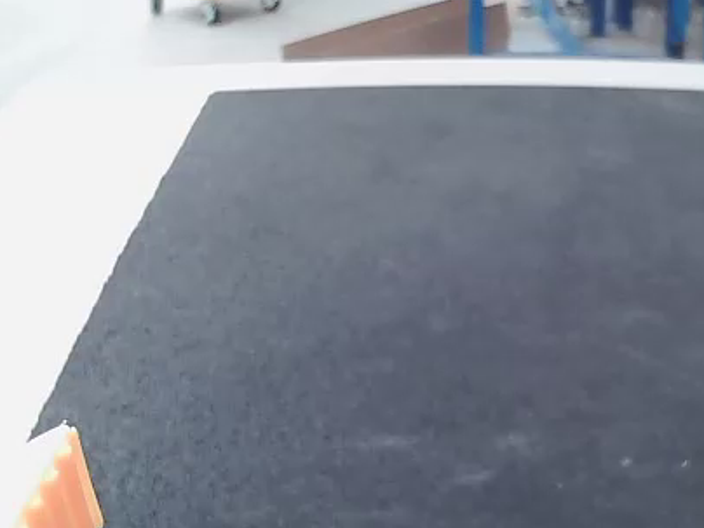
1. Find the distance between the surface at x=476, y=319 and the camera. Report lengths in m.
Maybe 0.538 m.
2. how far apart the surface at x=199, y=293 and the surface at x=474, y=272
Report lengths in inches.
~6.7 in
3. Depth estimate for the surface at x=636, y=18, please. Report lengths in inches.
Depth: 159.6 in.
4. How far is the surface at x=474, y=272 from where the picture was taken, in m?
I'd say 0.587 m.
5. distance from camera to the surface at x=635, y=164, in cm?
I'd estimate 74.5 cm.
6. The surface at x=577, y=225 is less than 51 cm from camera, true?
no
